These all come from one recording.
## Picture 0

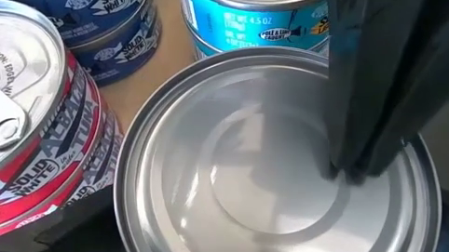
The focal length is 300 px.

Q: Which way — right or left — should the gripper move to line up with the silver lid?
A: left
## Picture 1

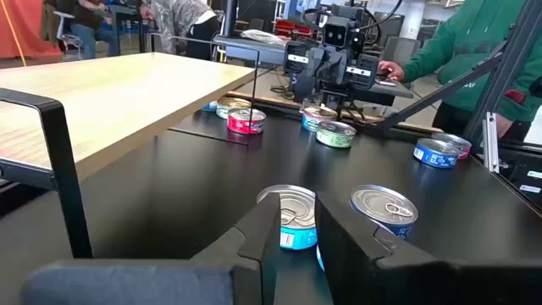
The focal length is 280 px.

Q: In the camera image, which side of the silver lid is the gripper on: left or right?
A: left
